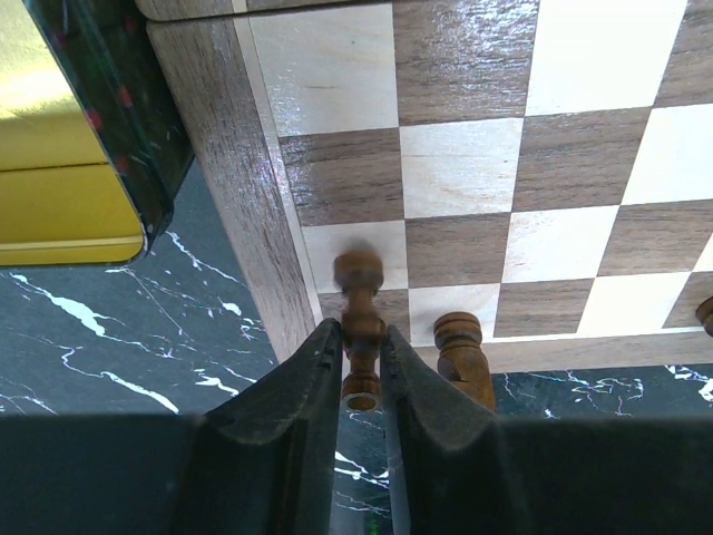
**What's the front-to-back distance from pixel (431,408) to pixel (591,99), relative to the camera?**
Around 3.4cm.

**For this image, is the camera closer to pixel (455,425) or not, when compared with pixel (203,347)? (Y/N)**
Y.

**Along the viewing direction, how far away is pixel (74,51)?**
Around 8.4cm.

**Please tell me the depth of pixel (201,254) as seen from the camera.**
Around 18.6cm.

